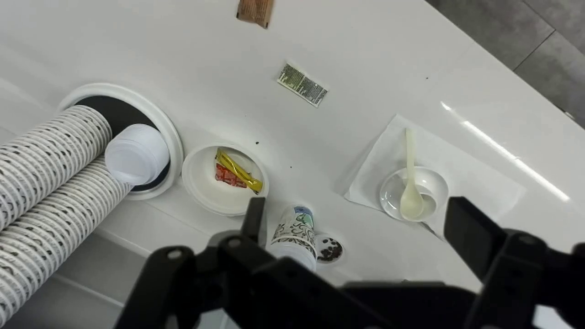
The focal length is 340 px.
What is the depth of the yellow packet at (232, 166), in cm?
63.2
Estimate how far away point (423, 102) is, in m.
0.530
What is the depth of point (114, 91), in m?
0.554
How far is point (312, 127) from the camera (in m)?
0.574
